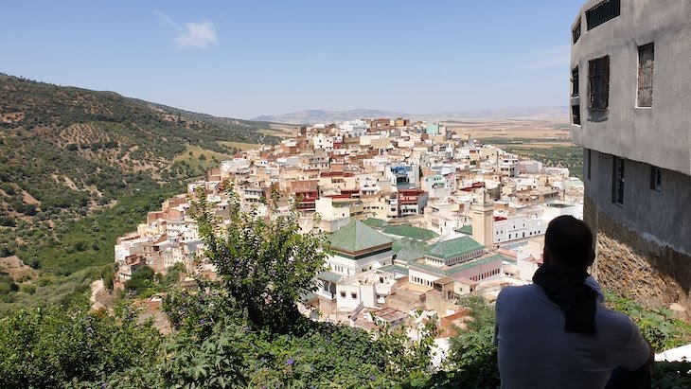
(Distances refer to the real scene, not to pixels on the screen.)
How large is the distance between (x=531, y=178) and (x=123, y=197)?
45372 millimetres

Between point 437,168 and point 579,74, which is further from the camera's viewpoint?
point 437,168

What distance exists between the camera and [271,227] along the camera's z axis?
27.1ft

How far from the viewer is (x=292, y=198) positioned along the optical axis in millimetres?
10758

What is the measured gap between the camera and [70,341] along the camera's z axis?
8008 millimetres

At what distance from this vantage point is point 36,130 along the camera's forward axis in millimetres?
67938

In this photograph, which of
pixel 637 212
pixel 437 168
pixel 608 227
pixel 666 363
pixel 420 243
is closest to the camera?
pixel 666 363

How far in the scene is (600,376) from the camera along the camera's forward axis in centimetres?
164

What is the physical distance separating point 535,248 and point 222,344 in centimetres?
2696

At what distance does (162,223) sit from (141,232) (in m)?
2.87

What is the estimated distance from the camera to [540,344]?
5.42 ft

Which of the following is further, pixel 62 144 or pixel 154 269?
pixel 62 144

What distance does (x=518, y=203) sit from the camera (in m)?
43.3

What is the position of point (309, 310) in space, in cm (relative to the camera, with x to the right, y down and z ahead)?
(-172, 551, 2461)

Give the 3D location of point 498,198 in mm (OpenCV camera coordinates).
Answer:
(13775, 341, 46875)

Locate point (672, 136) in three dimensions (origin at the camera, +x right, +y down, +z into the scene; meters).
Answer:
(2.76, -0.49, 4.39)

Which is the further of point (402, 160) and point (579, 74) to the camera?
point (402, 160)

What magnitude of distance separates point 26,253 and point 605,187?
44.1m

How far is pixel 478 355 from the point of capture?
429 cm

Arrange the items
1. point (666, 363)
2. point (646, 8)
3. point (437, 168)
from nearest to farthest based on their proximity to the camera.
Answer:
point (666, 363) < point (646, 8) < point (437, 168)

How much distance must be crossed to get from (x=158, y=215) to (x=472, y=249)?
31363 mm

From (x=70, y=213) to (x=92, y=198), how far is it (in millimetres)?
5809

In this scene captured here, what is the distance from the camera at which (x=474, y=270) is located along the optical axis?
2570 centimetres
